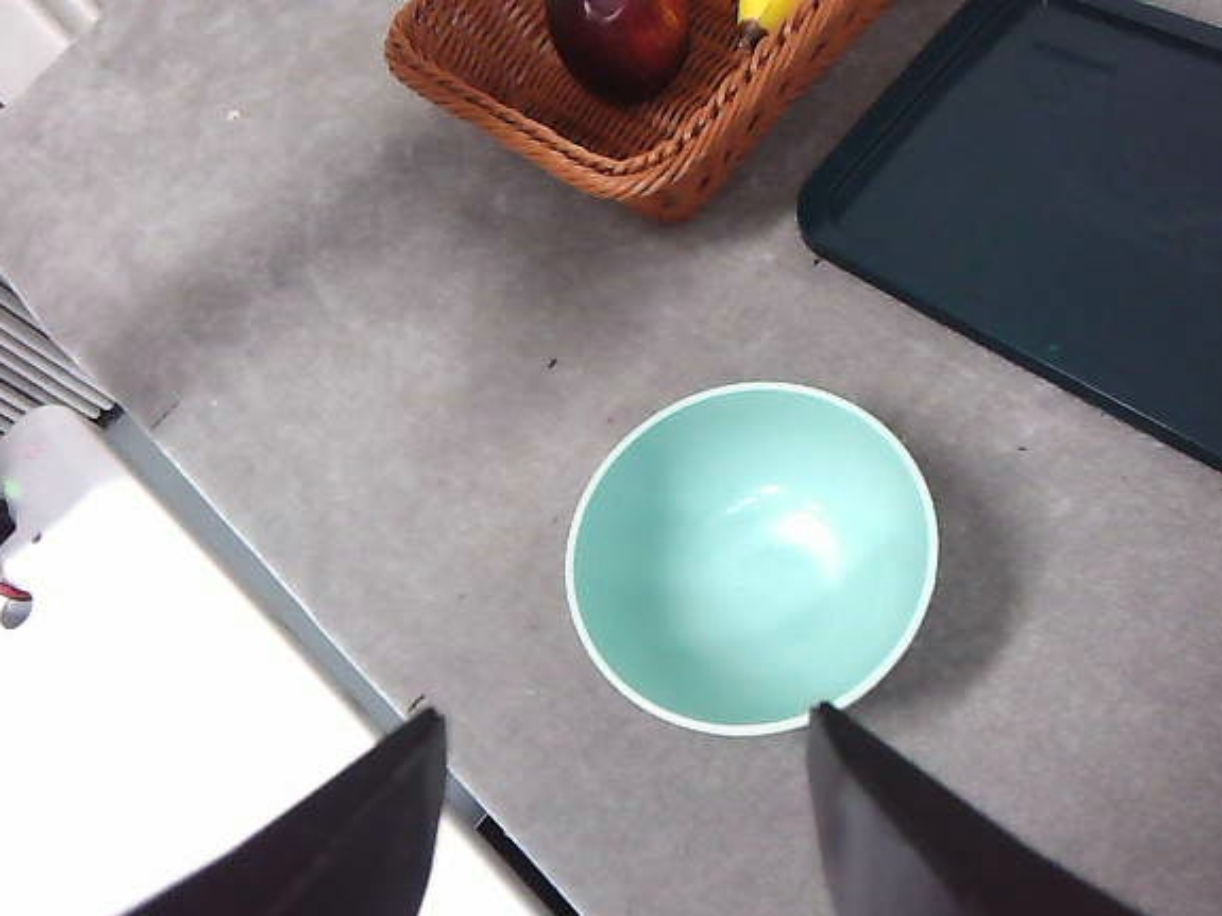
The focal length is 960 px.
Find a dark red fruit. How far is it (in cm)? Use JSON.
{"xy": [623, 47], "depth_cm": 42.6}
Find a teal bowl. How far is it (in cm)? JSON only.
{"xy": [751, 553], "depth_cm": 36.2}
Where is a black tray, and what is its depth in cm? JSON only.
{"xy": [1063, 181], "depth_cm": 38.1}
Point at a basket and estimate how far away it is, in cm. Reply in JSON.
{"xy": [483, 58], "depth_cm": 48.3}
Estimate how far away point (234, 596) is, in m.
0.434
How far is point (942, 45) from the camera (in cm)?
42.5
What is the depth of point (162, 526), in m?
0.464
